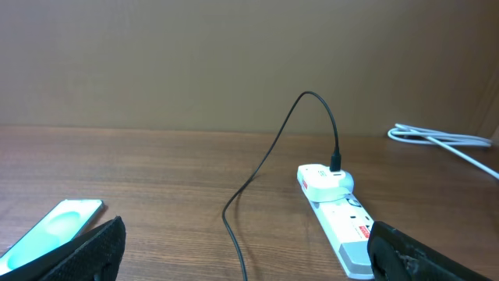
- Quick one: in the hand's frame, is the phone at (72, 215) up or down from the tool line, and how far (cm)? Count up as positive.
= -17.3
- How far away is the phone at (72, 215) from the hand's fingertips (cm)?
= 36.5
